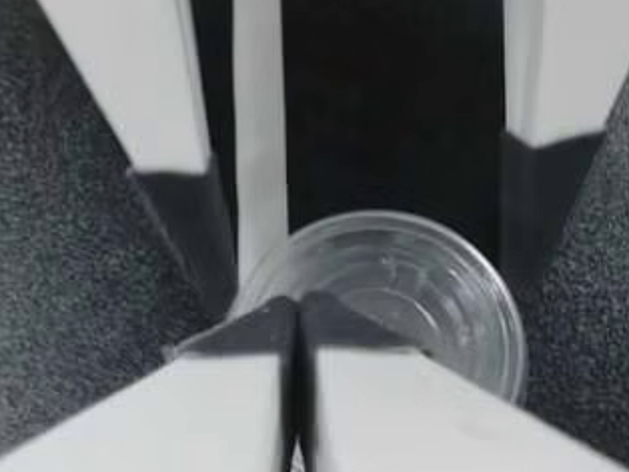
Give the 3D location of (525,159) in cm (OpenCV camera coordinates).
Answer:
(2.8, -1.0, 16.9)

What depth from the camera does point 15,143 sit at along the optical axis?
0.233m

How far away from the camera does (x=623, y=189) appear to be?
8.99 inches

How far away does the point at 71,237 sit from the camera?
22.6 centimetres

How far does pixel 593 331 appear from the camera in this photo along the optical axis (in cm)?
21.9

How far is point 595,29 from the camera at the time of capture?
157 millimetres

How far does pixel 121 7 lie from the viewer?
0.504ft

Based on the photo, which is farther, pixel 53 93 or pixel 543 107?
pixel 53 93

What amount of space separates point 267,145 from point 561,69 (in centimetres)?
7.8

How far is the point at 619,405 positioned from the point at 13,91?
12.3 cm

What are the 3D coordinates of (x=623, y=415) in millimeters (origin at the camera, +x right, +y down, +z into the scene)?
(52, 30, 214)

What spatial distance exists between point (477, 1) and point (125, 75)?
98 mm

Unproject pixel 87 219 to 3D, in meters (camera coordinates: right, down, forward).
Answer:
(-0.041, -0.003, 0.227)

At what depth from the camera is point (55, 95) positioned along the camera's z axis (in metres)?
0.236

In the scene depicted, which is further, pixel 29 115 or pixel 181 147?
pixel 29 115

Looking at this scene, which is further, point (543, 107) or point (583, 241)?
point (583, 241)

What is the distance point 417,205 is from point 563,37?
0.228ft

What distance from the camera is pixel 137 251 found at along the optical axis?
225 mm

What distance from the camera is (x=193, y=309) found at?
0.720ft
